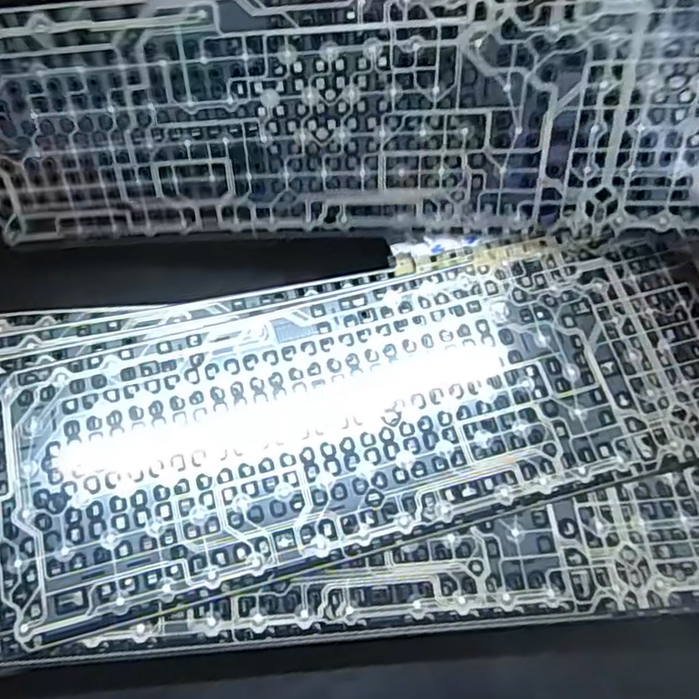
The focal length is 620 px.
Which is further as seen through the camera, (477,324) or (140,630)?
(477,324)

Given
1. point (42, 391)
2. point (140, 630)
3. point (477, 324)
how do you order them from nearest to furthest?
point (140, 630)
point (42, 391)
point (477, 324)

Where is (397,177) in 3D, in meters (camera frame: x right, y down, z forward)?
(0.023, -0.085, 0.305)

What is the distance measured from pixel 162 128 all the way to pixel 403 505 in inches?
8.26

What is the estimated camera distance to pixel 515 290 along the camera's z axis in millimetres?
320

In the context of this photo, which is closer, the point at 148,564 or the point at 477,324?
the point at 148,564

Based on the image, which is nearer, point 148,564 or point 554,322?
point 148,564

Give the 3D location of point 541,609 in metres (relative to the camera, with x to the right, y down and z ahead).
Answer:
(0.079, 0.108, 0.275)

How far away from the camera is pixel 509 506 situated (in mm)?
287

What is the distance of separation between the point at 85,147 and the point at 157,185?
3.9 centimetres

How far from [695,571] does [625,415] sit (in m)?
0.069

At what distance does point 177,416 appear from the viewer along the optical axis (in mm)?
280

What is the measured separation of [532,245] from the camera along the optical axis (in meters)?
0.328

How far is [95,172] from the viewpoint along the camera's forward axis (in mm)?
301

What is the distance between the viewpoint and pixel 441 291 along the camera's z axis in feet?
1.034

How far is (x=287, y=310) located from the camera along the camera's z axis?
1.000 ft

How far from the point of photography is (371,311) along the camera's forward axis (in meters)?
0.309

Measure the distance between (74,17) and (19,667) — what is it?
271mm

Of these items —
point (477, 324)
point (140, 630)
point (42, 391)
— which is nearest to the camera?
point (140, 630)

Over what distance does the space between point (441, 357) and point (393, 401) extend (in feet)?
0.107

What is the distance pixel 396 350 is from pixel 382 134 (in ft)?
0.339

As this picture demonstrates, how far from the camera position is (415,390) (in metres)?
0.299

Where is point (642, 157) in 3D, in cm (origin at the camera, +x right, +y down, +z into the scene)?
(13.1, -8.8, 29.3)
